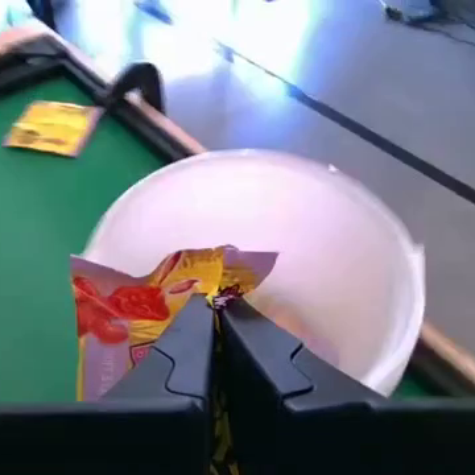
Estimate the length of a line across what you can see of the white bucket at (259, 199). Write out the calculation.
Physical size ≈ 14.6 cm
Edge pixels: (140, 181), (422, 310)
Apparent size = √((422 - 140)² + (310 - 181)²) = 310 px
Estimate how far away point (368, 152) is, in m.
1.776
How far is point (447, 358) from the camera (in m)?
0.262
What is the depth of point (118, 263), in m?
0.211
